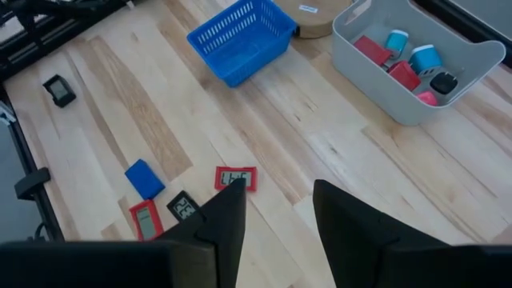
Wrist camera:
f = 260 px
Operator: A robot computes the horizontal offset from the red charger block at <376, 52> to the blue block at <148, 185> in image pixels, with x increasing rightward. Is that offset positive or negative?
Robot: Negative.
Operator: For someone opposite the camera, to bring the blue block at <148, 185> closer to the red charger block at <376, 52>, should I say move it to your left or right?
Robot: Left.
